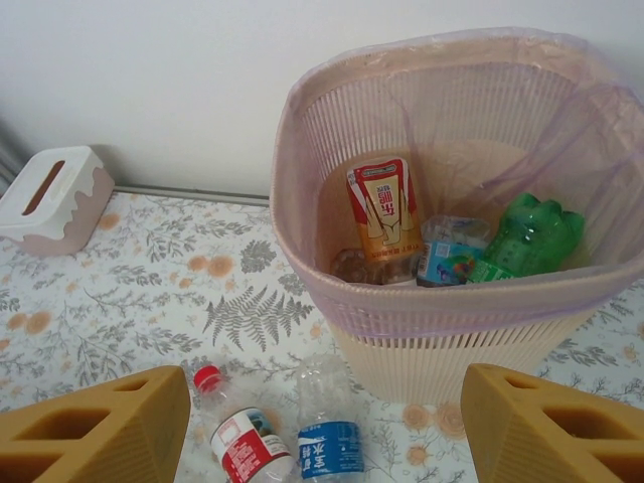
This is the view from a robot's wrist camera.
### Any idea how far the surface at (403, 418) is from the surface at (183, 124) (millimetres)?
The distance is about 537 mm.

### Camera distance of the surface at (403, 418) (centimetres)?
Depth: 44.6 cm.

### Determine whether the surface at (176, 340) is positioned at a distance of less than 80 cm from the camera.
yes

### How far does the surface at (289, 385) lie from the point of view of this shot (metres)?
The surface at (289, 385) sits about 0.488 m away.

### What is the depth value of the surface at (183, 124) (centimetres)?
That's 63.9 cm.

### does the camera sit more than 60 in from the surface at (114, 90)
no

